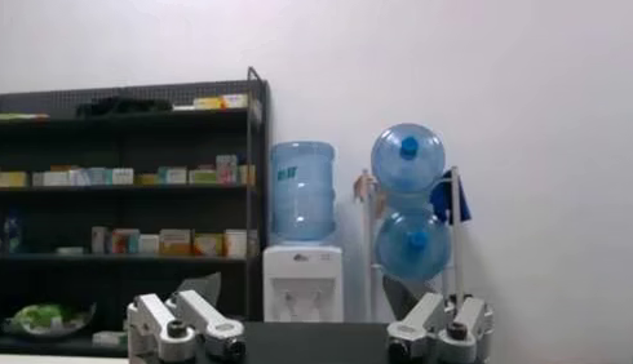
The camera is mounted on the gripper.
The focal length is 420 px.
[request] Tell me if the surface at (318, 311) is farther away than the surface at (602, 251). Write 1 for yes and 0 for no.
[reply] 0
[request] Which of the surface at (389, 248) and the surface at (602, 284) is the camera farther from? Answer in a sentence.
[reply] Comparing the surface at (389, 248) with the surface at (602, 284), the object at greater depth is the surface at (602, 284).
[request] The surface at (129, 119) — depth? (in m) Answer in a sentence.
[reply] From the lens, the surface at (129, 119) is about 1.8 m away.
